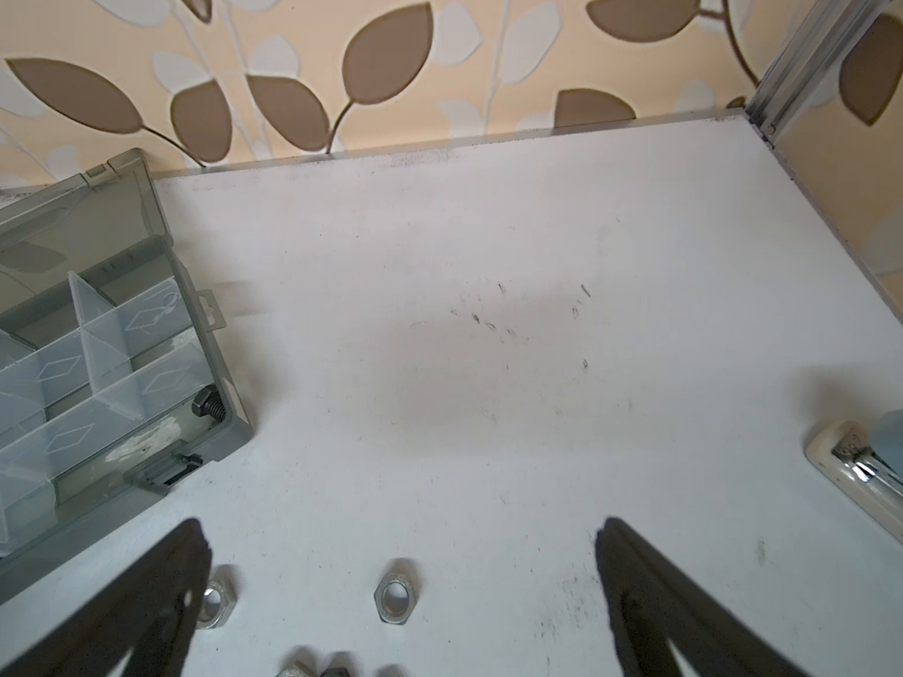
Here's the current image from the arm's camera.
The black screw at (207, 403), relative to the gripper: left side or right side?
left
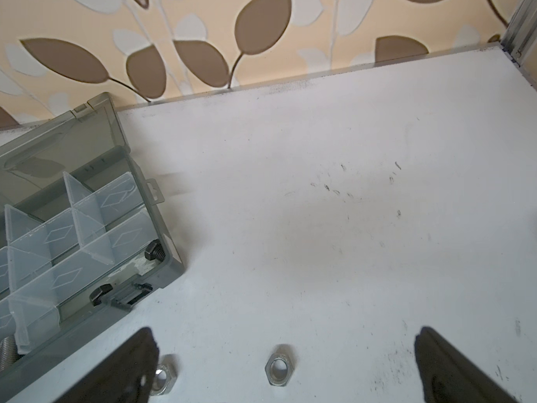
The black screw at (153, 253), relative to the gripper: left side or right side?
left
